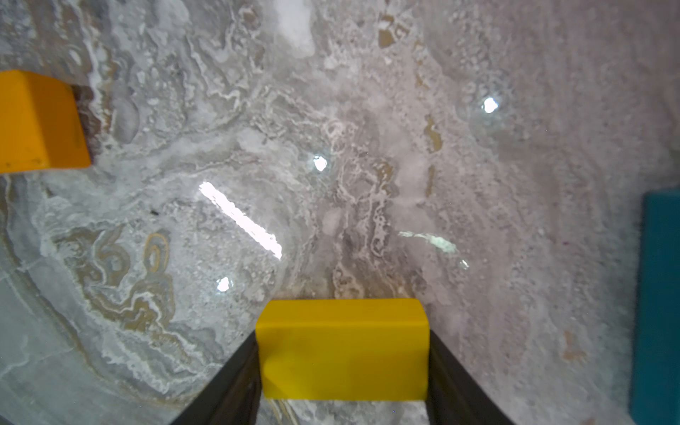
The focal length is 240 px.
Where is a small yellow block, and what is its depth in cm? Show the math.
Location: (338, 349)
Edges: (259, 349), (428, 349)
Size in the image = 428 − 259 = 169 px
Physical size ≈ 5.9 cm
Depth = focal length × physical size ÷ size in the image = 240 × 5.9 ÷ 169 = 8.4 cm
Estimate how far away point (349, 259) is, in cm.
9.3
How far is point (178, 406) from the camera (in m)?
0.111
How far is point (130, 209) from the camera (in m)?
0.094
